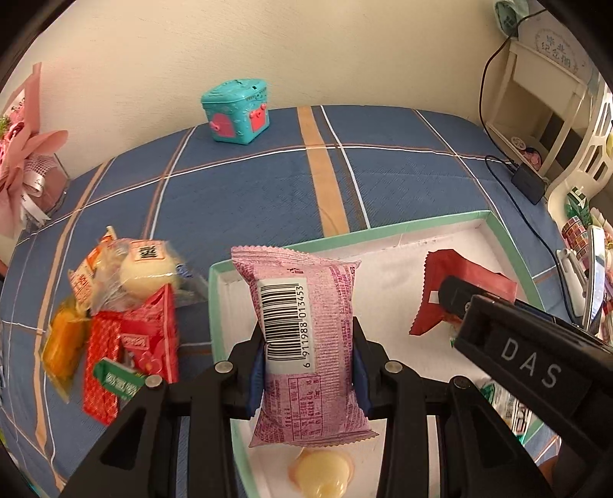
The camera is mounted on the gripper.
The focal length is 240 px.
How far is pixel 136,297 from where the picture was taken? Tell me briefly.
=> 14.2 cm or so.
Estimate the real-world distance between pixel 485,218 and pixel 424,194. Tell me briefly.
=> It's about 8.0 cm.
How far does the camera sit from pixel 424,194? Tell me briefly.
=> Depth: 24.3 cm.
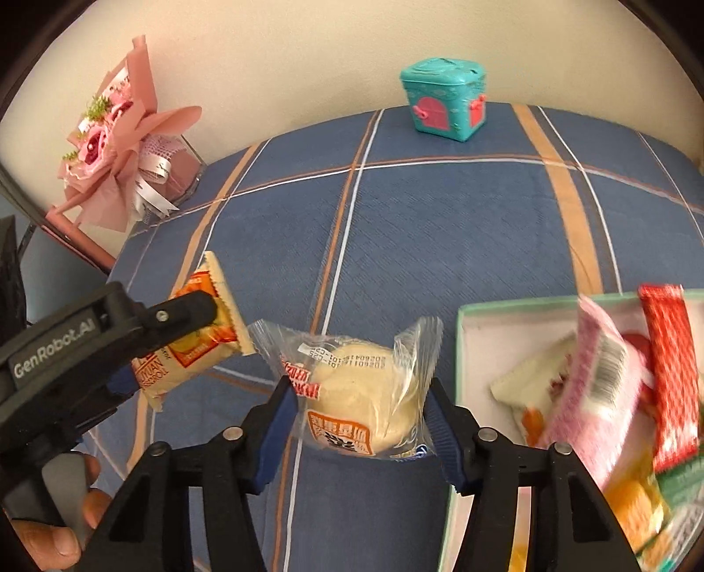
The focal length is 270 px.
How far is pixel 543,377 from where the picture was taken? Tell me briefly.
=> 12.3 cm or so.
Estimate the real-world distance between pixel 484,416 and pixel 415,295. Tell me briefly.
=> It's about 9.4 cm.
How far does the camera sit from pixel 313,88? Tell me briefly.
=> Depth: 32.4 cm.
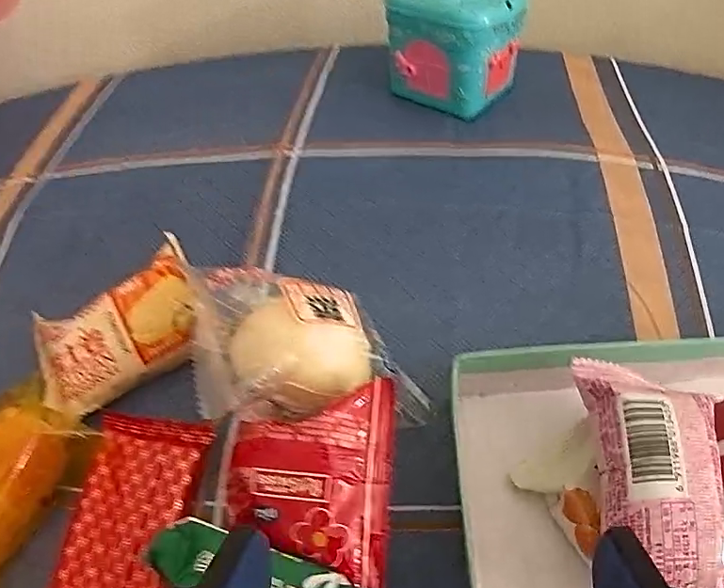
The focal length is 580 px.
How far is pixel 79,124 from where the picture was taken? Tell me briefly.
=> 43.0 cm or so.
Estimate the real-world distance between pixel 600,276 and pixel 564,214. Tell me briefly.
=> It's about 4.7 cm.
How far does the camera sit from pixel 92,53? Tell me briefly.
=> Depth: 49.7 cm.
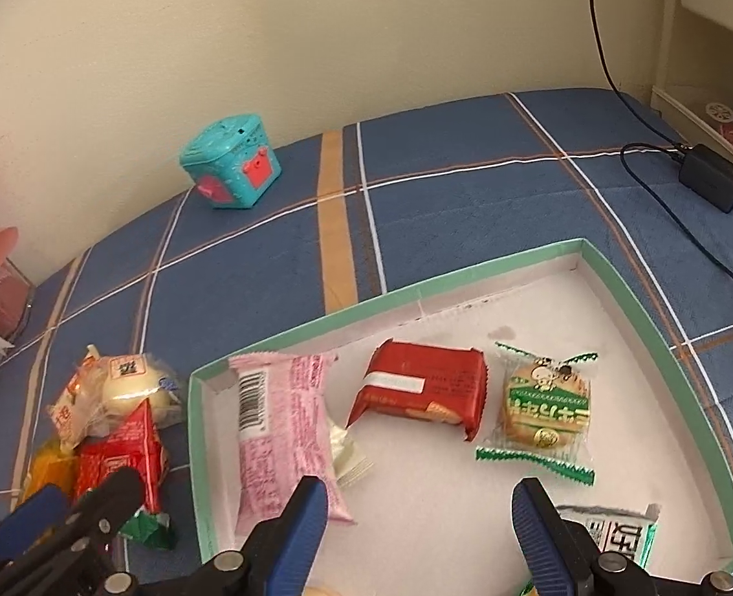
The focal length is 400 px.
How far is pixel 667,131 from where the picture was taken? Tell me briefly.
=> 35.8 cm or so.
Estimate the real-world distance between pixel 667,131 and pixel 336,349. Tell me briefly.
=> It's about 46.8 cm.
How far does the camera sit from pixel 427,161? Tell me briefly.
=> Depth: 37.6 cm.
